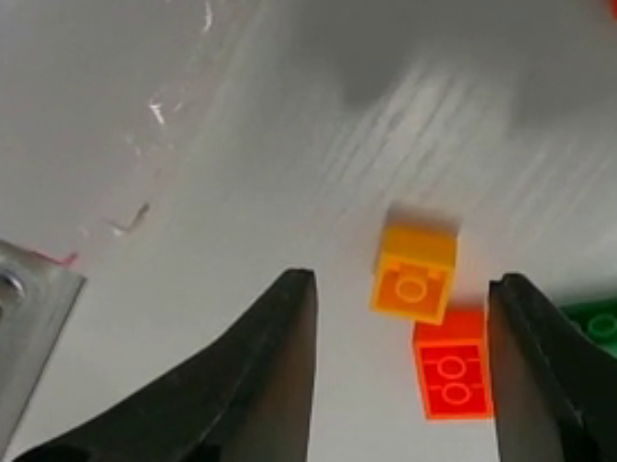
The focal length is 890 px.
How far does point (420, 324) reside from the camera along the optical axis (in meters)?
0.20

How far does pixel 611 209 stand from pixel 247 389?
0.350ft

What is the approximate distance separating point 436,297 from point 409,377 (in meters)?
0.03

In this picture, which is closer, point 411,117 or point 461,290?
point 411,117

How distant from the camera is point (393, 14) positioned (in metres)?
0.16

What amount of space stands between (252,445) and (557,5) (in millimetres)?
100

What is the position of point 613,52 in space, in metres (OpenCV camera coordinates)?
(0.056, -0.033, 0.156)

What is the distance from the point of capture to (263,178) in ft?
0.61

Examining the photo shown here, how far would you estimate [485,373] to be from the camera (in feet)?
0.64

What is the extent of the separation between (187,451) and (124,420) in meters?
0.01

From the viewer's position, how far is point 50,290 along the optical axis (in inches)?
8.14

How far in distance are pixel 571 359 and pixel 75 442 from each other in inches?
2.08

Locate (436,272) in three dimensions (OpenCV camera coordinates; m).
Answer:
(0.027, 0.009, 0.185)

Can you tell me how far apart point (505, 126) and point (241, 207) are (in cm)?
5.9

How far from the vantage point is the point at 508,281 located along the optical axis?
0.14 metres

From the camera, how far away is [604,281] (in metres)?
0.18

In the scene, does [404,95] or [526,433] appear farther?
[404,95]

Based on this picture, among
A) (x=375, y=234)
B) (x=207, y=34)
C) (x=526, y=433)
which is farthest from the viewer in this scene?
(x=375, y=234)

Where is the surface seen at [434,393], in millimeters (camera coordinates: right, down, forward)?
(29, 37, 202)

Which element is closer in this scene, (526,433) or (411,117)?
(526,433)

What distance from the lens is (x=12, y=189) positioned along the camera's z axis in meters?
0.19

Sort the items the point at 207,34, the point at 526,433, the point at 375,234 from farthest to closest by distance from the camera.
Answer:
the point at 375,234, the point at 207,34, the point at 526,433

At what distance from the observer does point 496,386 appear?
0.14m
